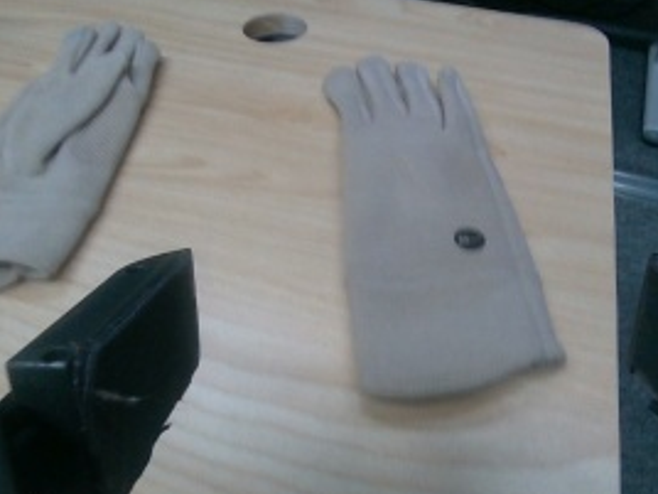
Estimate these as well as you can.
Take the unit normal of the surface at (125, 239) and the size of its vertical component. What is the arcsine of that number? about 90°
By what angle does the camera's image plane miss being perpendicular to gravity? about 42°
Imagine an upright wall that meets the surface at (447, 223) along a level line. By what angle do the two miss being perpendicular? about 3°
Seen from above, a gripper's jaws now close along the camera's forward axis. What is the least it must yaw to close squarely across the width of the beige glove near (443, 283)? about 87°
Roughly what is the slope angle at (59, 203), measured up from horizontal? about 4°
